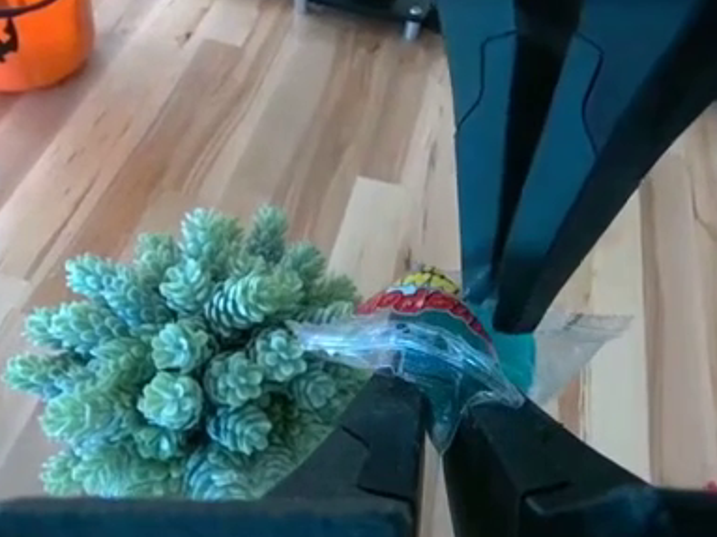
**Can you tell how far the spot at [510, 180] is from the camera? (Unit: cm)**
10.7

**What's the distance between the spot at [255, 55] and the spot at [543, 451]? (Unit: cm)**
51.8

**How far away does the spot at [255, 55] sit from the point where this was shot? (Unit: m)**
0.530

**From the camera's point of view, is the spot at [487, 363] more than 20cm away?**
no

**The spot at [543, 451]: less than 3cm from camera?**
no

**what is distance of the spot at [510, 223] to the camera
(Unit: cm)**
11.0

